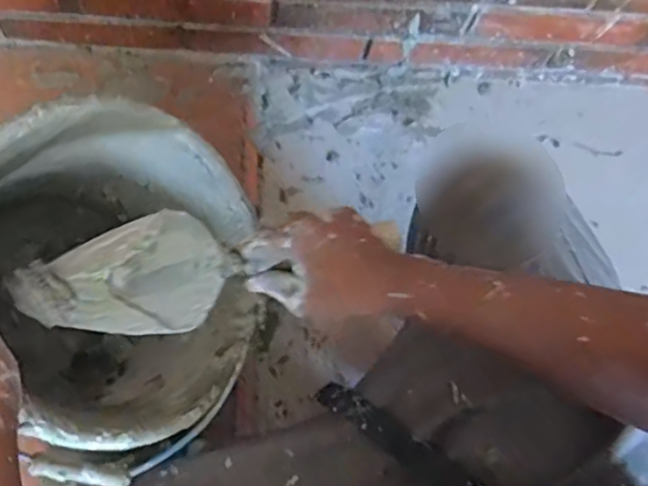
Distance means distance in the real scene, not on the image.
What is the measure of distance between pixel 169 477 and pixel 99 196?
1.007ft

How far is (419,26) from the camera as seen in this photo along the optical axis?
2.670 ft

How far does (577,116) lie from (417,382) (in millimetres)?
542

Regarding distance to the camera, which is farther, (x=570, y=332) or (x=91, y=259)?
(x=91, y=259)

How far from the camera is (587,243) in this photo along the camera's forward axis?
1.818 ft

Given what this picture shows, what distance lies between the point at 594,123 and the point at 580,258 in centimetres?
44.3

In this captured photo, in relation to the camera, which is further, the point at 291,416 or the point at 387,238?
the point at 291,416

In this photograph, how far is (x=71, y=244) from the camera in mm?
710

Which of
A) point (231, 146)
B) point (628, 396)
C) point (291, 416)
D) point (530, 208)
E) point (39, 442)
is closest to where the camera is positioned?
point (628, 396)

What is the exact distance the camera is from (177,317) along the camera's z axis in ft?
1.607

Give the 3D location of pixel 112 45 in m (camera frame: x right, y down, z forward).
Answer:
(-0.281, -0.263, 0.832)

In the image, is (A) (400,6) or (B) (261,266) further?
(A) (400,6)

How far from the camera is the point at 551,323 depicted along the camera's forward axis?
439 mm

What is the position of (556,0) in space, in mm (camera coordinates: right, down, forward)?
(262, -278, 774)

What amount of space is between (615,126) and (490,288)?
0.569m

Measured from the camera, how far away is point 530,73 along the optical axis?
91.3 centimetres

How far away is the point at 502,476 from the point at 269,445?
0.590ft

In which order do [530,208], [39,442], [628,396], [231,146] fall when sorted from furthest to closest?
[231,146]
[530,208]
[39,442]
[628,396]

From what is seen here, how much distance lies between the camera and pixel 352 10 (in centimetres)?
78.5

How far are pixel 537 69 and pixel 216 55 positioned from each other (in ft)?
1.414

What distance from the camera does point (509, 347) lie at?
0.455m

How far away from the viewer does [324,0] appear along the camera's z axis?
2.522 ft

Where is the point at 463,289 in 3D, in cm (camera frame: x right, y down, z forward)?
(9.2, 3.0, 45.8)
